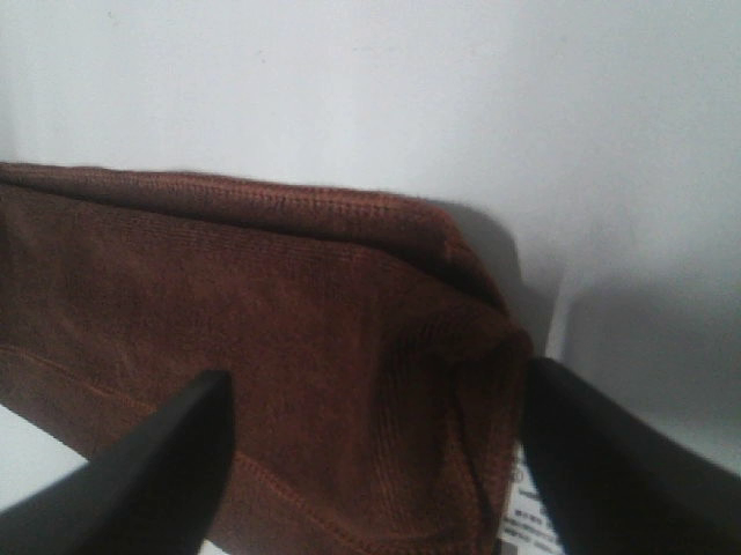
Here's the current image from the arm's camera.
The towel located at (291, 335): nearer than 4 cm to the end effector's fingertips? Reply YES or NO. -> NO
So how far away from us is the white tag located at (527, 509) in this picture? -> 14.6 cm
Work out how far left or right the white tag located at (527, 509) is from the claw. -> right by 3.9 cm
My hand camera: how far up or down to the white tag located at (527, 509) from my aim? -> down by 3.9 cm
